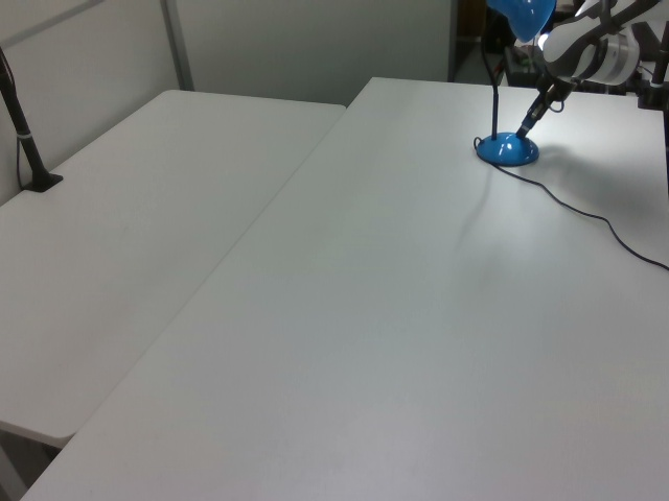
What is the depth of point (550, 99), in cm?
134.5
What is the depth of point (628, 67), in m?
1.170
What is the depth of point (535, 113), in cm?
136.4
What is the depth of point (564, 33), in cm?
113.9
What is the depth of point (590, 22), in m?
1.095
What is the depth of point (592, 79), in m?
1.193
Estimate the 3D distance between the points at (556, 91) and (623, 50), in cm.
18.5
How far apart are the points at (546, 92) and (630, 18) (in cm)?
30.8
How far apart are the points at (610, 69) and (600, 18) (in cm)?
12.3
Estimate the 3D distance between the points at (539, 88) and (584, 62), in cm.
20.3
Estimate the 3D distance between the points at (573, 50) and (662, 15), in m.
0.153
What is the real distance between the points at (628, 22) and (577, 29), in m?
0.092
